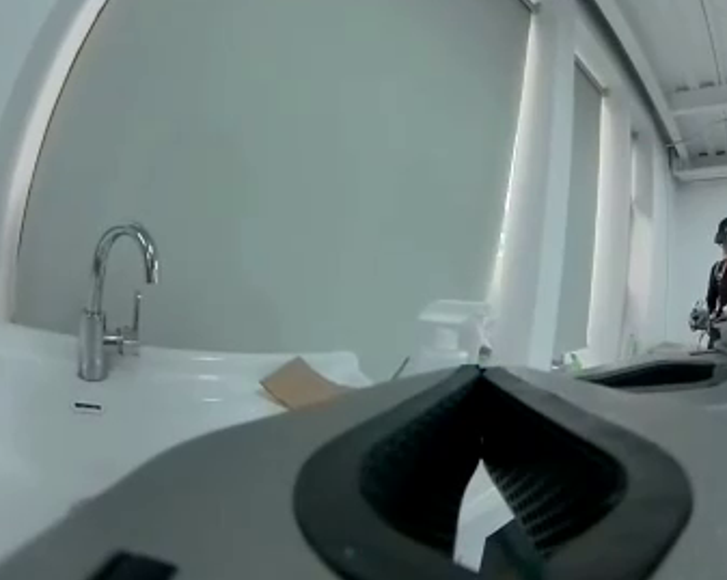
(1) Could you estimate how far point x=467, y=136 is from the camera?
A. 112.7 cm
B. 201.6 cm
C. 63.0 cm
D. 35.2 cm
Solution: A. 112.7 cm
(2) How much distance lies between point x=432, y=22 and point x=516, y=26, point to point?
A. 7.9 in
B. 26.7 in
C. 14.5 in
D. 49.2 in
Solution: B. 26.7 in
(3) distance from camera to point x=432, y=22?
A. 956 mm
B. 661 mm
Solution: A. 956 mm
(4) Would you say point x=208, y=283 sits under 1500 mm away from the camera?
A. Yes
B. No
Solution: A. Yes
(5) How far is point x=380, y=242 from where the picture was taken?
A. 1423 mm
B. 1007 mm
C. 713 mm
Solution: B. 1007 mm
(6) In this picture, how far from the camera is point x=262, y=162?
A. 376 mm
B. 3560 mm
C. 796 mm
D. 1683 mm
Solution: C. 796 mm
